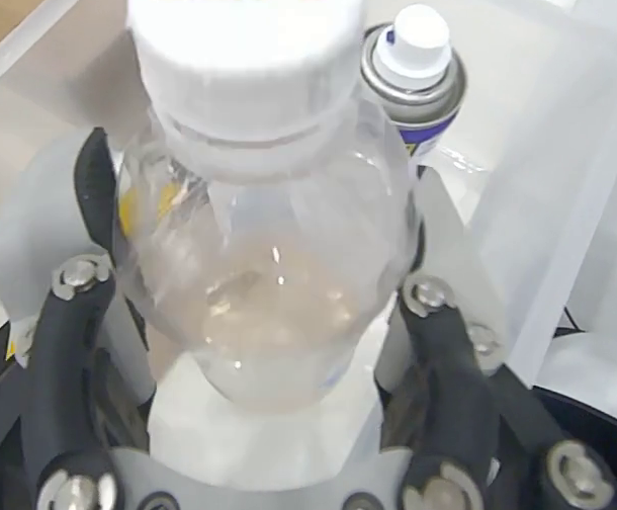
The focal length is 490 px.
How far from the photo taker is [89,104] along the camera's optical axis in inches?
7.90

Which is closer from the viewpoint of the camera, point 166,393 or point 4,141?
point 4,141

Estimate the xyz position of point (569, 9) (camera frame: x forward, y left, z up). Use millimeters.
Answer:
(287, -164, 151)

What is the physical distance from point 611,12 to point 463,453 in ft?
5.00

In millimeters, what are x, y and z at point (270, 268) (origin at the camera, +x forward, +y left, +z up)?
(97, 8, -3)

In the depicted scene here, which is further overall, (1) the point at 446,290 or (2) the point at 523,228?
(2) the point at 523,228

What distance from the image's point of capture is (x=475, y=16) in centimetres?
18.0

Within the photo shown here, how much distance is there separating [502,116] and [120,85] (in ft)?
0.59

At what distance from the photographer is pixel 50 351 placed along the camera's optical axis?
0.08m

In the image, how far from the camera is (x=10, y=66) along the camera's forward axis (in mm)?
151

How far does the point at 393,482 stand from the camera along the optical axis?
6.8 cm

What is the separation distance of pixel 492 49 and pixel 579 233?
89mm

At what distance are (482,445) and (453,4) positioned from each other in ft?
0.54

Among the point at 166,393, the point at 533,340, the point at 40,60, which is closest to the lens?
the point at 533,340

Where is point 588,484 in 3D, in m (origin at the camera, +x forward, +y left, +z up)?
(0.078, -0.041, -0.034)

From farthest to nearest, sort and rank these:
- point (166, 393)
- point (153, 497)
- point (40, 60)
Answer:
point (166, 393) > point (40, 60) > point (153, 497)

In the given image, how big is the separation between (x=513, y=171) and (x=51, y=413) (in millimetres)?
228

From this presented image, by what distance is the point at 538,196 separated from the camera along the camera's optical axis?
0.624ft

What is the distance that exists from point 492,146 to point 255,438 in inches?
7.10

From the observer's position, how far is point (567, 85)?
0.18 meters

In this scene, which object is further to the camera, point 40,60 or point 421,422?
point 40,60

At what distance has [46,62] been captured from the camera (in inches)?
6.44

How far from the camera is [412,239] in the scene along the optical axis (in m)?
0.11
